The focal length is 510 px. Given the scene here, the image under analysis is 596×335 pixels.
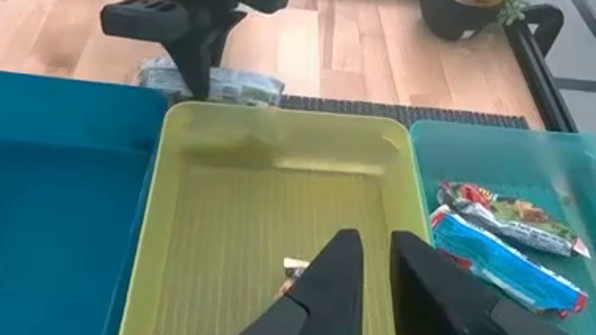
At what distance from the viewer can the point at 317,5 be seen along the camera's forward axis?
627mm

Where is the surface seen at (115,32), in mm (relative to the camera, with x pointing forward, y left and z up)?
(376, 130, 97)

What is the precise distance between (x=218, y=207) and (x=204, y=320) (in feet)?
0.32

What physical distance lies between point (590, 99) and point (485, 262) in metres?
1.89

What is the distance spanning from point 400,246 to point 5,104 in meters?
0.40

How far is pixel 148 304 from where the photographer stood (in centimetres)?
33.5

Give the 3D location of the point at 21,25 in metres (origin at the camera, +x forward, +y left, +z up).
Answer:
(0.536, 0.279, 0.143)

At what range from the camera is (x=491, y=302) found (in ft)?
0.24

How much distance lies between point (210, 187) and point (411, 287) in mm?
354

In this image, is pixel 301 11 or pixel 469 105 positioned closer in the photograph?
pixel 469 105

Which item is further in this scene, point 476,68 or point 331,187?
point 476,68

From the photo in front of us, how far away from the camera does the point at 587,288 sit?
40.2cm

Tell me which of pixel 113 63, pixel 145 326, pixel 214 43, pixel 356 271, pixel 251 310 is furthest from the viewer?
pixel 113 63

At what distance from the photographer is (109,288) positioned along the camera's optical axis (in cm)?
36.4

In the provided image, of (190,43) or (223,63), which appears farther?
(223,63)

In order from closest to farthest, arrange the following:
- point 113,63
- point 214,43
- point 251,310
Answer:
point 251,310 → point 214,43 → point 113,63

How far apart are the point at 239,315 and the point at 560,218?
297 millimetres

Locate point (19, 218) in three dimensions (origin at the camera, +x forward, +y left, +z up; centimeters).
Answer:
(39.2, 20.7, -3.8)

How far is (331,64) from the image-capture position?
21.88 inches

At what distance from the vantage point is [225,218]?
412 mm

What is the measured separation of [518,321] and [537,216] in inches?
15.28

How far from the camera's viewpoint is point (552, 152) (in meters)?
0.44

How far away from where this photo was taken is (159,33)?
36.8 cm
